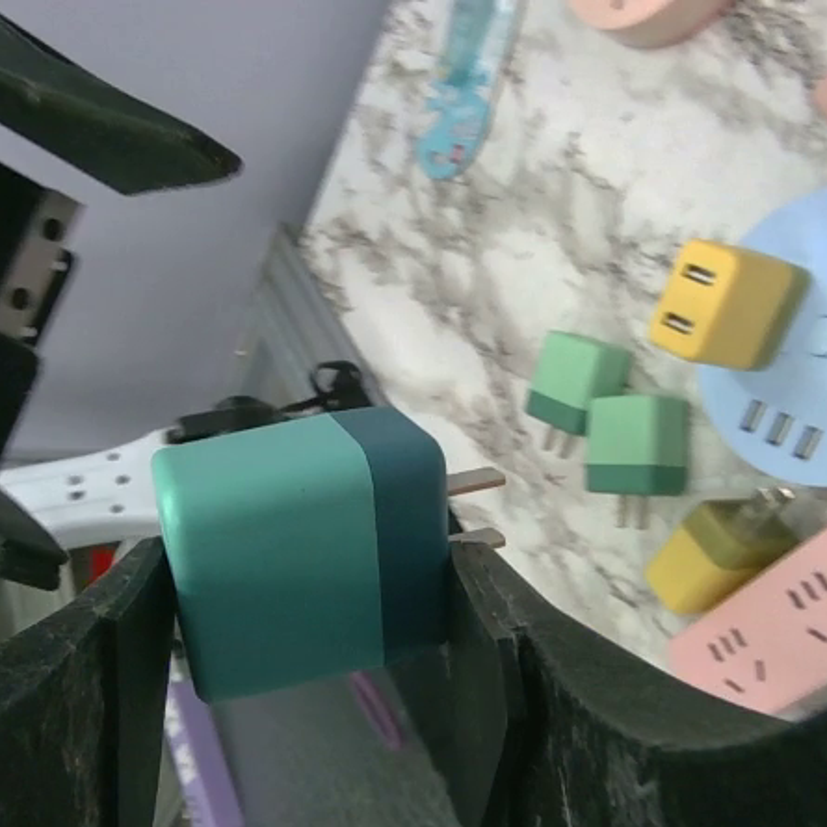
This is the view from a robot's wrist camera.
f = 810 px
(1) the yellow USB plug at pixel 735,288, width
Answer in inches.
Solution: 1.9 inches or so.
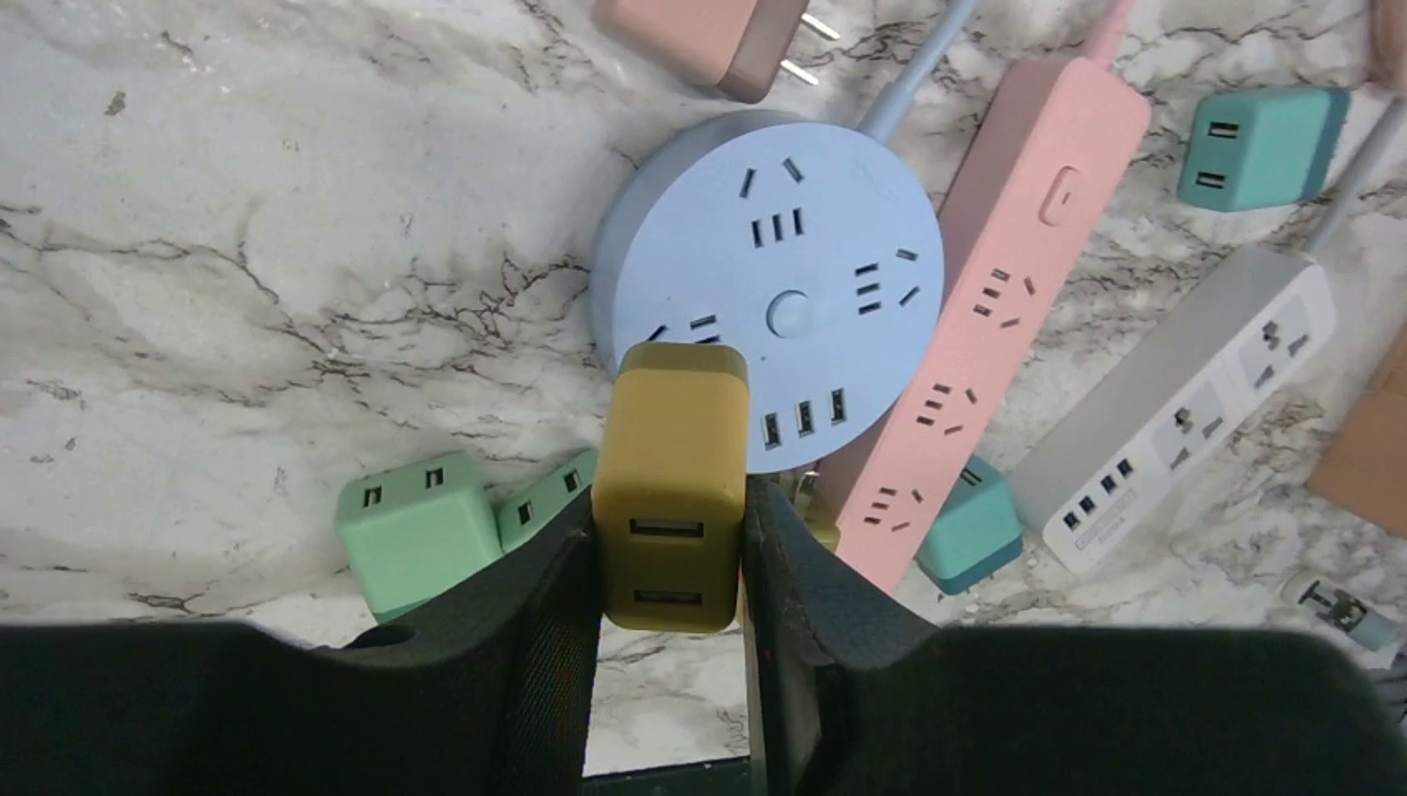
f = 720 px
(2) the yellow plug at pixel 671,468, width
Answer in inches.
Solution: 1.0 inches or so.
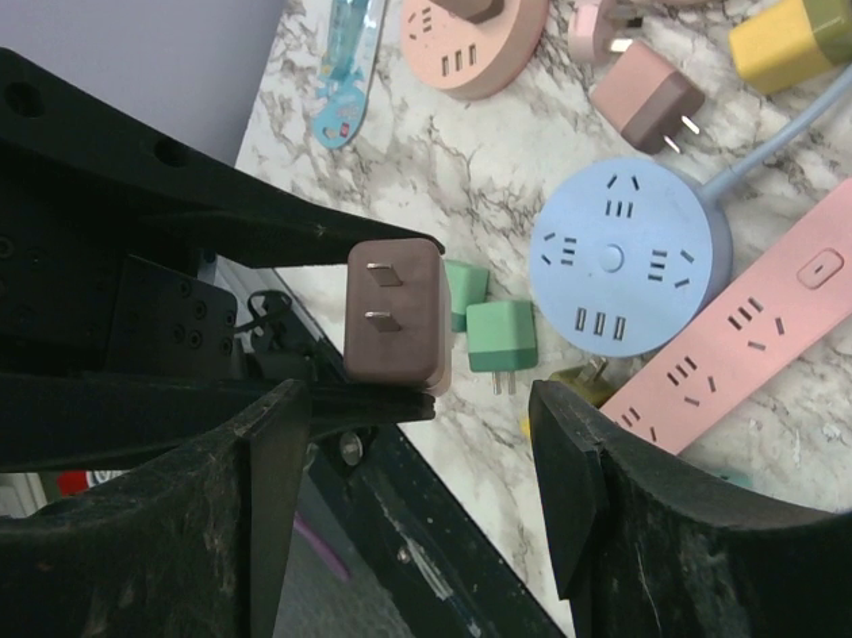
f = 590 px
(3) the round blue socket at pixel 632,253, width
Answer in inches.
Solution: 4.2 inches or so.
